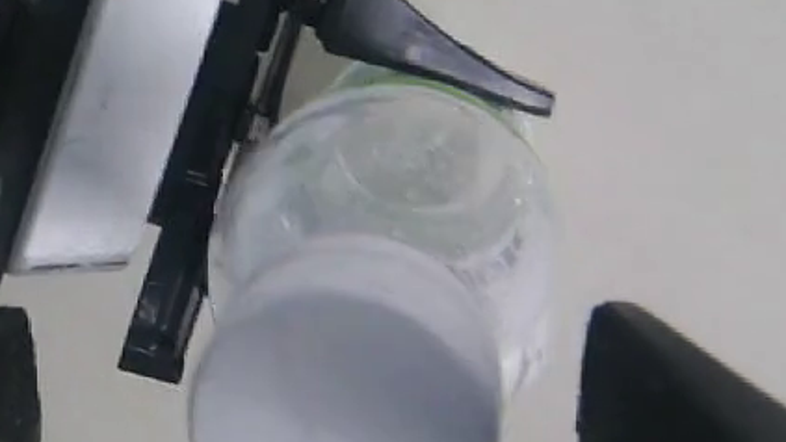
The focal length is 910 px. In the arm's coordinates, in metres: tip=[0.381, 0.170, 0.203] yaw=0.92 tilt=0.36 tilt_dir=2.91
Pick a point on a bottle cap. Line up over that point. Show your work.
Bottle cap: at (344, 424)
Going straight down, the gripper lands at: (314, 374)
Gap right in the picture ~ 0.005 m
Gap up in the picture ~ -0.004 m
Picture right, in the arm's axes = (cos(yaw), sin(yaw)) = (cos(0.92), sin(0.92)) = (0.606, 0.796)
Picture up, in the arm's axes = (-sin(yaw), cos(yaw)) = (-0.796, 0.606)
Move = gap right * picture right + gap up * picture up = 0.005 * (0.606, 0.796) + (-0.004) * (-0.796, 0.606) = (0.006, 0.002) m
Target = tip + move = (0.381, 0.170) + (0.006, 0.002) = (0.387, 0.172) m
Distance to move = sqrt(0.006**2 + 0.002**2) = 0.006 m
Lined up before the move (within 0.02 m)? 0.006 < 0.02, so yes
